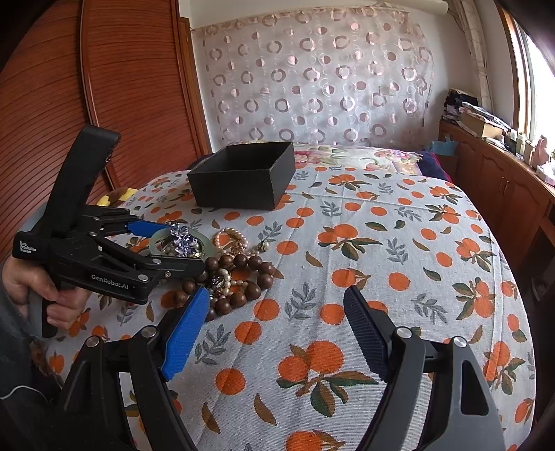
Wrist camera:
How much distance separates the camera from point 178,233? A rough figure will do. Roughly 8in.
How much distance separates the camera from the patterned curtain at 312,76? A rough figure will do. Roughly 62in.
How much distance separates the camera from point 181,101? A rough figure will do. Roughly 42in.
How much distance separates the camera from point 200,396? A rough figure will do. Roughly 4in.
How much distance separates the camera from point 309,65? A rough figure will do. Roughly 60in.
